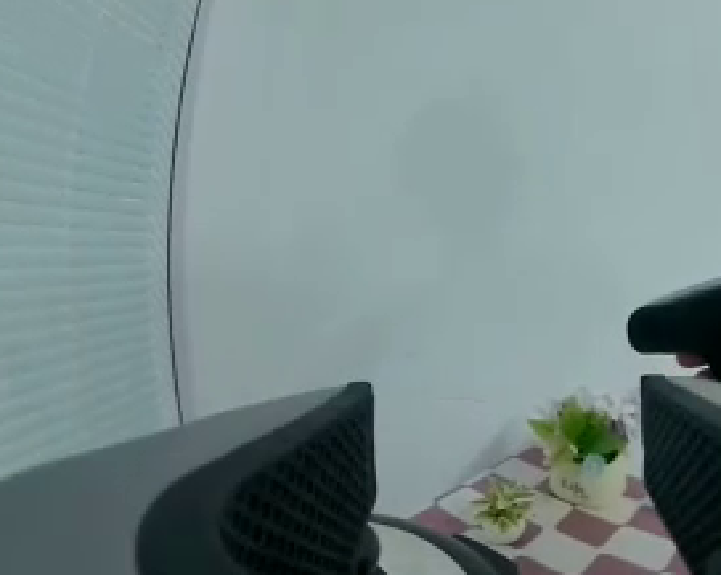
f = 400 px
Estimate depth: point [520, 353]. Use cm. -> About 77.2 cm
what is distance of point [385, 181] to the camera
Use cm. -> About 80.5 cm
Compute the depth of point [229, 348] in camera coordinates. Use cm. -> About 76.5 cm
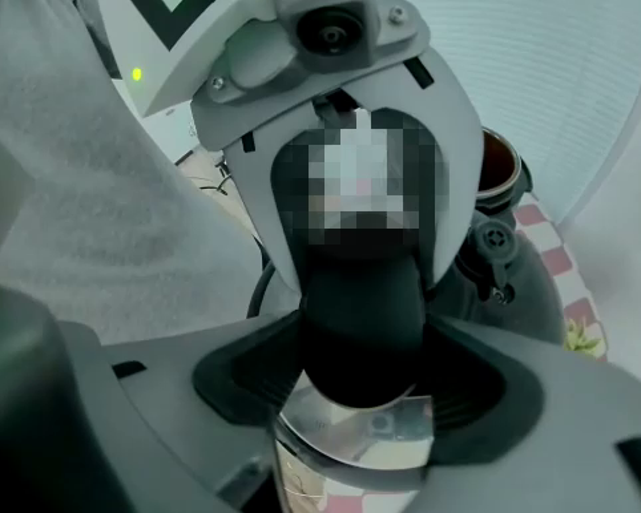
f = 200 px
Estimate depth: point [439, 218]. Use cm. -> About 8.8 cm
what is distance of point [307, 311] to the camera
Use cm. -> About 9.1 cm
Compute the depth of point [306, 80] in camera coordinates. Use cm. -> About 6.9 cm
